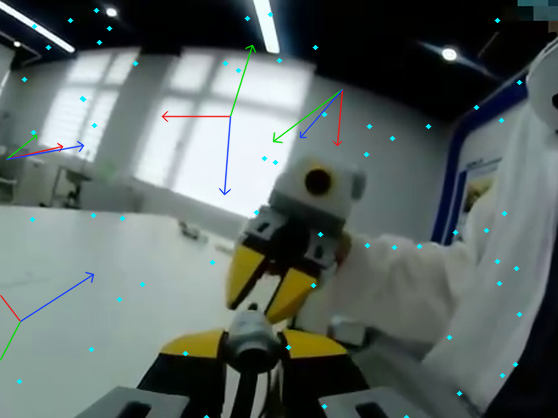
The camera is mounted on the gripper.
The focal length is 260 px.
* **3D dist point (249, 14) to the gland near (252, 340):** 2.85 metres.
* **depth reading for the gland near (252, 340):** 0.09 metres.
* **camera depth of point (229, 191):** 2.51 metres.
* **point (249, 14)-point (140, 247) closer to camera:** Point (140, 247).
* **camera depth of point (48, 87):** 2.67 metres.
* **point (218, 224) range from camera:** 2.51 metres.
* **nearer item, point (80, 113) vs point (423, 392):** Point (423, 392).
